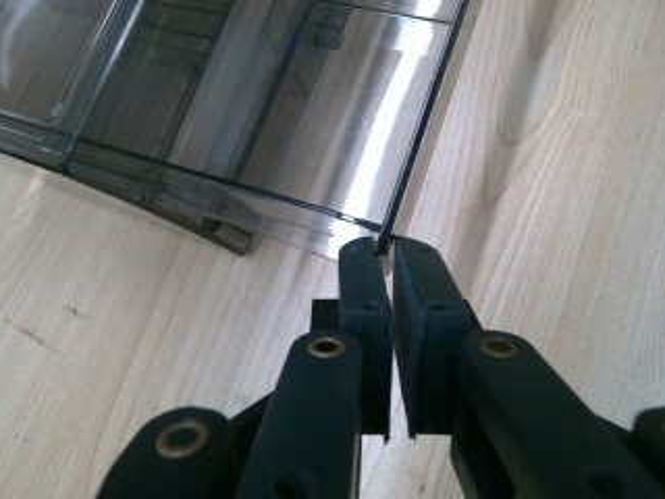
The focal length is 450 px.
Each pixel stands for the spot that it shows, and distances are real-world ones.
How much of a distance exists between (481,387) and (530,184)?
14.4cm

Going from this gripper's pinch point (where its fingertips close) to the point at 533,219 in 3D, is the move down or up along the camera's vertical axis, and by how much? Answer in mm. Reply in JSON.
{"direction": "up", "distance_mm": 20}

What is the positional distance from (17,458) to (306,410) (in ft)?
0.74

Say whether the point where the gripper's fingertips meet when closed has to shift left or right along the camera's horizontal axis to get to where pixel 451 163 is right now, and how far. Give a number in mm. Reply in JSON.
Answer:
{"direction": "right", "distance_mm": 41}

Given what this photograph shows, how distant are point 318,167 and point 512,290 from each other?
0.328 ft

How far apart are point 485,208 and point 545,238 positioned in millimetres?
26

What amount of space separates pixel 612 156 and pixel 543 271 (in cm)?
5.5

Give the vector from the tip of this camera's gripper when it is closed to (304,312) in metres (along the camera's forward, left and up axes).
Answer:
(0.082, 0.023, -0.020)

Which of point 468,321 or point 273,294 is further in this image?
point 273,294

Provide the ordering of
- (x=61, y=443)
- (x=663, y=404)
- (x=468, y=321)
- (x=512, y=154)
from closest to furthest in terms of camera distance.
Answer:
(x=468, y=321) → (x=663, y=404) → (x=512, y=154) → (x=61, y=443)

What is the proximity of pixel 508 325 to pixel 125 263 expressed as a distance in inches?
7.05

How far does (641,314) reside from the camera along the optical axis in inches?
6.53

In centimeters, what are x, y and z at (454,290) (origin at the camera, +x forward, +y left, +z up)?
(8.5, -2.3, -0.8)

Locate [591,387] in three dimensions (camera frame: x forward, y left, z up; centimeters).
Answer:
(16.5, -9.6, -5.1)

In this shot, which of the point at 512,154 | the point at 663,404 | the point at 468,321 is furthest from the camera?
the point at 512,154

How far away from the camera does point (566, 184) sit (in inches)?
7.18

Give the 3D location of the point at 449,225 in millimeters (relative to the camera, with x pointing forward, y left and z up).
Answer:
(190, -50, 10)

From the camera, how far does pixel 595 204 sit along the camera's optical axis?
0.584ft

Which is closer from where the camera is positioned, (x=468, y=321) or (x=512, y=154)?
(x=468, y=321)

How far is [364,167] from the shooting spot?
204 millimetres

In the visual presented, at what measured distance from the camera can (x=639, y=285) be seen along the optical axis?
168mm

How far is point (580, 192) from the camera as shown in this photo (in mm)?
180

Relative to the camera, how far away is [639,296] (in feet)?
0.55

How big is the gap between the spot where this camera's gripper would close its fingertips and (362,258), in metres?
0.01

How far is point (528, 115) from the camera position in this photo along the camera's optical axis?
0.630 feet

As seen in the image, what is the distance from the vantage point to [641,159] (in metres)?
0.18
